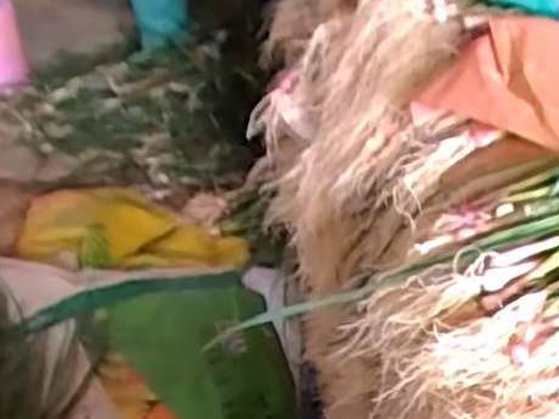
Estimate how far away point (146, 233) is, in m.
1.35
